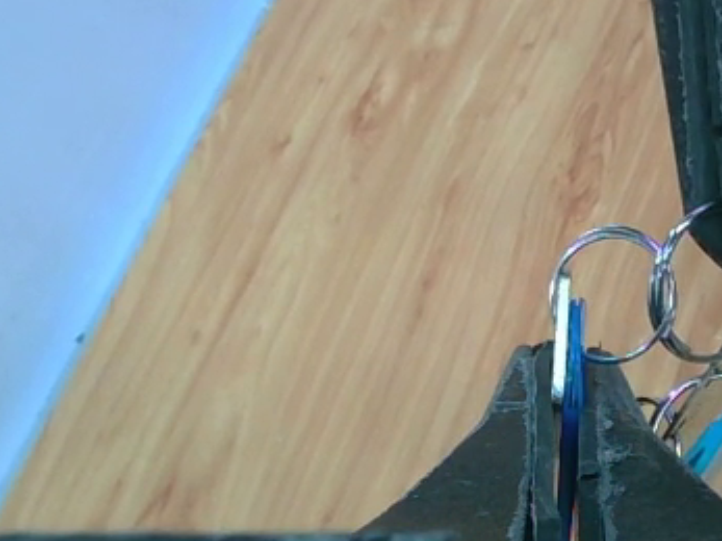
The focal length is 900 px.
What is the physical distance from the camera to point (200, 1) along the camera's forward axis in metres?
0.756

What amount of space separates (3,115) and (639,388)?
465mm

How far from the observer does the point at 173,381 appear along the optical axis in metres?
0.634

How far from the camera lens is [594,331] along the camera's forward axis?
0.468 m

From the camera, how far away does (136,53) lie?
72.6 cm

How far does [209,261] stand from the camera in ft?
2.198

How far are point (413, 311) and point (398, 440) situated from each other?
0.259ft

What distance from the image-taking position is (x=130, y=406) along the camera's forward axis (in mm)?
647

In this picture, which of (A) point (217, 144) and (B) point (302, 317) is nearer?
(B) point (302, 317)

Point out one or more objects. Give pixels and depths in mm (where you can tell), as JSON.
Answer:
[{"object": "silver ring", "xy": [608, 290]}, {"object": "blue-headed key", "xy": [575, 350], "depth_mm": 127}]

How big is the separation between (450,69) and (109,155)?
0.268 m

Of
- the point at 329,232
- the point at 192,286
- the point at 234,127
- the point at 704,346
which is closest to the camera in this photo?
the point at 704,346

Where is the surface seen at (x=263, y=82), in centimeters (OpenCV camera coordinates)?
(-7.1, -14.5, 72.9)

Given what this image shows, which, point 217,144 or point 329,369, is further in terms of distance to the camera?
point 217,144

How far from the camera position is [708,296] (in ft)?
1.438

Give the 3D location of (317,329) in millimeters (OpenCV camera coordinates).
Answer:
(-24, 37, 582)

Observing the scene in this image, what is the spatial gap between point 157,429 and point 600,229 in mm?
324

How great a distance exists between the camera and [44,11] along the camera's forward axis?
675 millimetres
